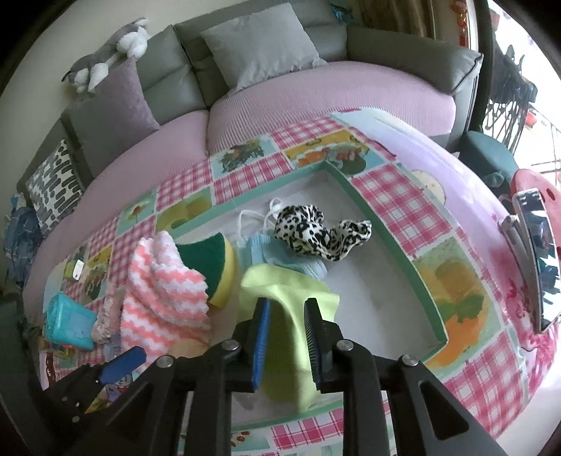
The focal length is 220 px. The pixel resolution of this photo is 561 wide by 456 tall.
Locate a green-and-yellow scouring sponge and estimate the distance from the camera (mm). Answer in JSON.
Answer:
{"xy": [217, 270], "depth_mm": 202}

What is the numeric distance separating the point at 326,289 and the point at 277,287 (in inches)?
1.87

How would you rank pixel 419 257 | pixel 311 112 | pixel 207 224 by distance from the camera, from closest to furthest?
pixel 419 257
pixel 207 224
pixel 311 112

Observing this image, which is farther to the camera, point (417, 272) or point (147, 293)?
point (147, 293)

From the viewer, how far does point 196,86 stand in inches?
27.45

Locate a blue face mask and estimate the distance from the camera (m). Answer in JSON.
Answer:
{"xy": [280, 259], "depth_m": 0.196}

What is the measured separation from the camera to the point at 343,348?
0.243 feet

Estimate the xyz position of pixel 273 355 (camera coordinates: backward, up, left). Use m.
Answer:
(-0.133, -0.073, 0.008)

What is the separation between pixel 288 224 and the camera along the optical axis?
190mm

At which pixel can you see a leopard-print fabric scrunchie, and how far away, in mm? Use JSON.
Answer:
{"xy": [319, 231], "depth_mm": 176}

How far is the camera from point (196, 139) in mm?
535

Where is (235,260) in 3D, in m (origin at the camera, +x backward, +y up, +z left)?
(-0.221, -0.014, 0.051)

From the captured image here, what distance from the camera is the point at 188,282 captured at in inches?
7.01

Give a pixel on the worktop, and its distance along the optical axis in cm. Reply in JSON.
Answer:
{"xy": [403, 207], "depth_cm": 21.3}

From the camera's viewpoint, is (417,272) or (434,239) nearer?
(417,272)

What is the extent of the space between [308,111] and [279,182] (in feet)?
0.96

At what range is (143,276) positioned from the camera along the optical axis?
0.625ft

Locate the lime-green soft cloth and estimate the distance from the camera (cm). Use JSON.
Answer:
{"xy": [290, 291], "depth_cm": 14.1}

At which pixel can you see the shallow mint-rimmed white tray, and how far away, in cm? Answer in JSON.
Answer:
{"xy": [389, 241], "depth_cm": 17.7}

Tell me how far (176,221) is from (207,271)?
157 millimetres

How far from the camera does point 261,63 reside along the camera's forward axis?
0.56 meters

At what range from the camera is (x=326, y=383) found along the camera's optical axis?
64 millimetres

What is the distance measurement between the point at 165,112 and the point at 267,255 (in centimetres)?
92.8
